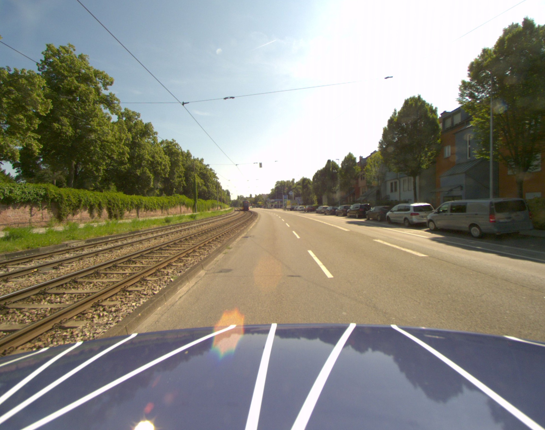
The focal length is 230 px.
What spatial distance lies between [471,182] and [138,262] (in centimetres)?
2346

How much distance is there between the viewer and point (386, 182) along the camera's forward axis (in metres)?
35.7

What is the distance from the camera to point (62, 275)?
6.07 meters

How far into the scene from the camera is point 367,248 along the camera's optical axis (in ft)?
28.2

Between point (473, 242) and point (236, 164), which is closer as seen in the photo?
point (473, 242)

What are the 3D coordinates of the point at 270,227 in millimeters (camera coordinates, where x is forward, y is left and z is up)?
(17294, 149, -933)

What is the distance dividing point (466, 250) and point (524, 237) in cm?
559

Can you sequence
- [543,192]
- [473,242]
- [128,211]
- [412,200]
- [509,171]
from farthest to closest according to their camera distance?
[412,200] > [128,211] > [509,171] > [543,192] > [473,242]

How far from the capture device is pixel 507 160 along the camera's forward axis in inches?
572

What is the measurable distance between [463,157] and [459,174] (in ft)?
8.74

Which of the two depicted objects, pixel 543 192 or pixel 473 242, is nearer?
pixel 473 242

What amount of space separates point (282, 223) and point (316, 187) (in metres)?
41.2

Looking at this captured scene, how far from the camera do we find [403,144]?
74.1ft

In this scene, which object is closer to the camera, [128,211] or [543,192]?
[543,192]

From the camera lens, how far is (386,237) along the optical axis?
36.7 ft

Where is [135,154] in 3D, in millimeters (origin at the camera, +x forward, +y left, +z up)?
(33195, 19616, 8634)

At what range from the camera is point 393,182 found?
34245 millimetres

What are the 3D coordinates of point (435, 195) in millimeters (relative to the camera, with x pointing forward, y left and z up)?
(27117, -19134, 2272)

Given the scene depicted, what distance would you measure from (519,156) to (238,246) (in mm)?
18073

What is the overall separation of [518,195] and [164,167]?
39.2 metres

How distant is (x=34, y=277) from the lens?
585 centimetres

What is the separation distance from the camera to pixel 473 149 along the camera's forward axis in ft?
64.2

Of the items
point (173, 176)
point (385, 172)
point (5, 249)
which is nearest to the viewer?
point (5, 249)
